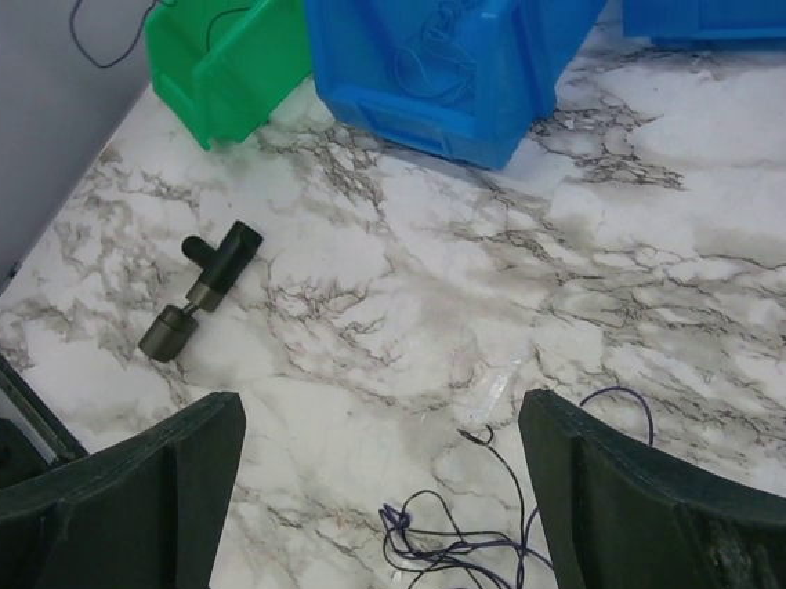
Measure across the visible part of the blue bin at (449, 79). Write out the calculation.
Physical span ≈ 16.6 cm
Opposite edges: (317, 84), (554, 84)
Span in the image = 554 - 317 = 237 px
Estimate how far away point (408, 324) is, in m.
0.37
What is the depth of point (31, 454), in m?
0.46
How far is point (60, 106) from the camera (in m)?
0.58
